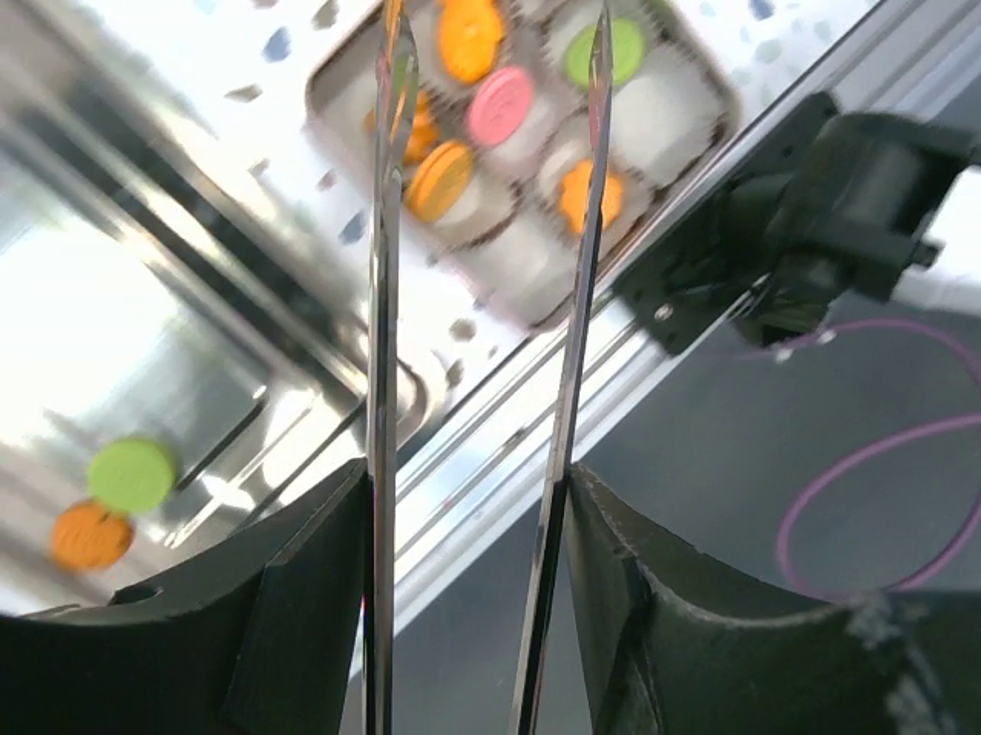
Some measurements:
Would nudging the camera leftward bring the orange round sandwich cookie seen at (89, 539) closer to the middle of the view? Yes
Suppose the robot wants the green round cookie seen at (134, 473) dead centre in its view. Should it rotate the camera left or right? Left
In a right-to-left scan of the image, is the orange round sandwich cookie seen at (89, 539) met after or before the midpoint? After
